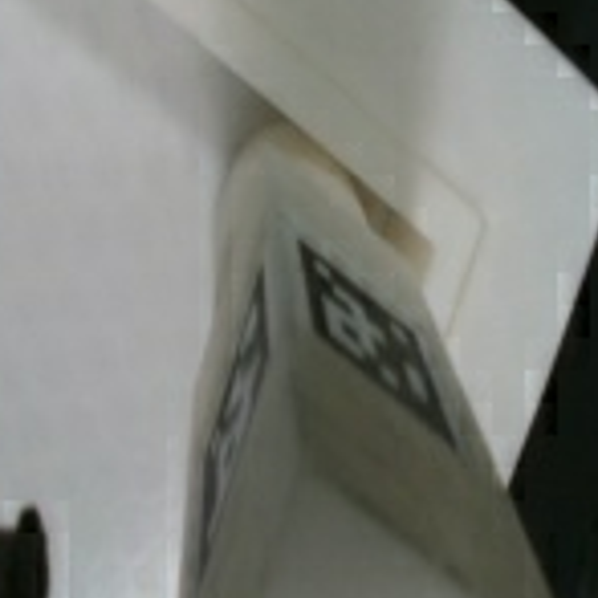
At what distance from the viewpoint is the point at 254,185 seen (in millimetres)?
119

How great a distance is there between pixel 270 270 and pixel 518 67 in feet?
0.182

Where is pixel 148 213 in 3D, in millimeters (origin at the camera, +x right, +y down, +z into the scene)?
(-33, -11, 139)

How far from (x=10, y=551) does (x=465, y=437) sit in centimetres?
5.6

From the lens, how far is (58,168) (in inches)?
5.32

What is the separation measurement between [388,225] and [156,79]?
2.04 inches

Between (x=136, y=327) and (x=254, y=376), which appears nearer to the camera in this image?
(x=254, y=376)

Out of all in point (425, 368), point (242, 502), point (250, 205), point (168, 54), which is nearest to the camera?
point (242, 502)

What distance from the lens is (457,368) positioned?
12.5 centimetres

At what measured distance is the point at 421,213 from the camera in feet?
0.388

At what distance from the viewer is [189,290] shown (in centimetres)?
14.3

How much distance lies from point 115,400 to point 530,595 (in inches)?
4.11

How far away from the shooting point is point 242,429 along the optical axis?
76mm

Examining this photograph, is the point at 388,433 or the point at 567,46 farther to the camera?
the point at 567,46

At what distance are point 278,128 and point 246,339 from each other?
0.180ft

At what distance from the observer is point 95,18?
0.425 feet

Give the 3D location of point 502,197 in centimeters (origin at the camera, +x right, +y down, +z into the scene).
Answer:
(3.7, -1.1, 11.9)

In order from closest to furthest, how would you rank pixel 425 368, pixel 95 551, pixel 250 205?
pixel 425 368 → pixel 250 205 → pixel 95 551

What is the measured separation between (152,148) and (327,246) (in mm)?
53

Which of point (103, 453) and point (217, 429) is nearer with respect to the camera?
point (217, 429)

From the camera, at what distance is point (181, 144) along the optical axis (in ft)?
0.448

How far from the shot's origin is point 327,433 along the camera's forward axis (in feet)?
0.201

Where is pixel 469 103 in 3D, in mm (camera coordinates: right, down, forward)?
(30, -20, 115)
